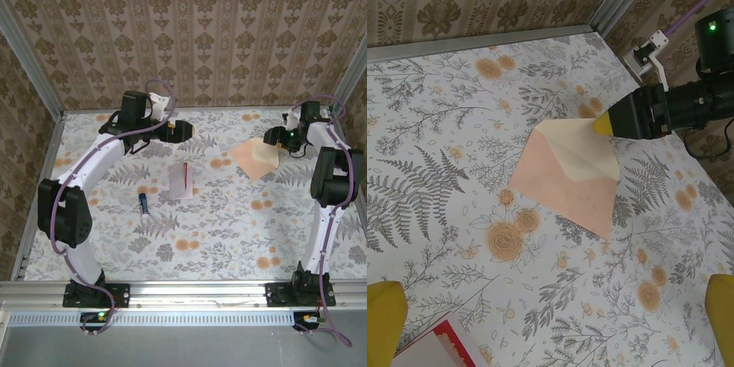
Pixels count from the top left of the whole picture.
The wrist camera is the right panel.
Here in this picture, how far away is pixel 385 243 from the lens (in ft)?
0.92

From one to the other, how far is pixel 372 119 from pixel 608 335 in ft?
1.22

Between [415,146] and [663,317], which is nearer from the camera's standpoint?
[415,146]

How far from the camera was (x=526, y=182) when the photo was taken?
39.4cm

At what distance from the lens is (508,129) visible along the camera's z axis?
16.48 inches

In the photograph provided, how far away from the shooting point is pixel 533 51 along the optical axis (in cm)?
52.6

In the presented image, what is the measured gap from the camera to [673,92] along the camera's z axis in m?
0.38

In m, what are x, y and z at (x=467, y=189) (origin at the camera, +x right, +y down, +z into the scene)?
(-0.097, 0.007, 0.349)

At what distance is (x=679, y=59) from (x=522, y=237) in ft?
1.77

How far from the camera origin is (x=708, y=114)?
1.214 feet

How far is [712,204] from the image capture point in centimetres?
59.3

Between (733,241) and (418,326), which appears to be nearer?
(418,326)

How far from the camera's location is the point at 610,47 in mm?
735

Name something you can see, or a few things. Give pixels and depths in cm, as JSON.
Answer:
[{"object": "envelope", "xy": [565, 176], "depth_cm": 43.3}]

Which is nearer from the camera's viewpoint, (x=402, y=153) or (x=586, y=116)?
(x=402, y=153)

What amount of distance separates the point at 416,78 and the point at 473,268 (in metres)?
0.25

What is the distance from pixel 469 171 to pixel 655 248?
0.30 meters

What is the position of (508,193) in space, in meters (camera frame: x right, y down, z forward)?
(-0.052, 0.013, 0.374)
